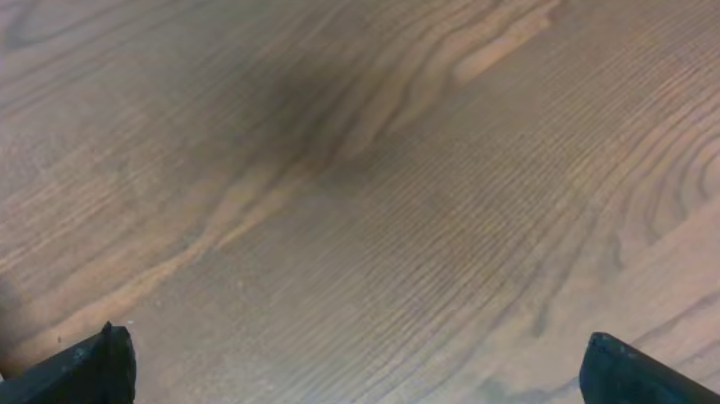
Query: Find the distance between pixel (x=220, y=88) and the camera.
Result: 363 mm.
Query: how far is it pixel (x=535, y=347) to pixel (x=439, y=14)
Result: Roughly 272 mm in a straight line.
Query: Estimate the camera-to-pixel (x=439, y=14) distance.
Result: Pixel (x=439, y=14) sits about 379 mm away.
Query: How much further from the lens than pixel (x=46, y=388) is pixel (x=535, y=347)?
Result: Looks like 236 mm.
